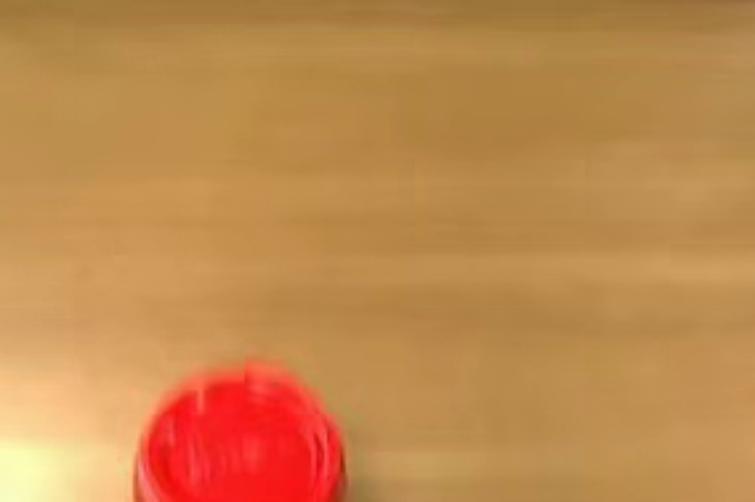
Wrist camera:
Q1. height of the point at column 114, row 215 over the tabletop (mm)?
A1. 0 mm.

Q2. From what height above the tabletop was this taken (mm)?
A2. 383 mm.

